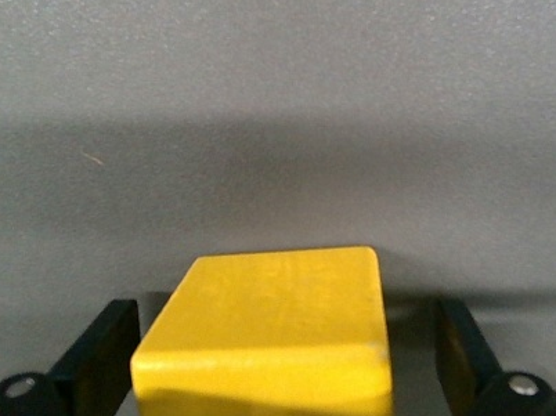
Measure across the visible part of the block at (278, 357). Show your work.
True size ≈ 4.8 cm
Edges: (131, 363), (387, 353)
Size in the image = sqrt((387 - 131)^2 + (363 - 353)^2) = 256 px
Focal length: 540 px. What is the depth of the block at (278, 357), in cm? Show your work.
Depth = focal length * true size / size in the image = 540 * 4.8 / 256 = 10.1 cm
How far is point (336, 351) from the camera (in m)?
0.099
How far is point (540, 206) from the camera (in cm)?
14.0
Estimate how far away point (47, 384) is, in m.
0.110
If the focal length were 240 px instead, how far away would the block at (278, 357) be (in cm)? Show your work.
Depth = focal length * true size / size in the image = 240 * 4.8 / 256 = 4.5 cm
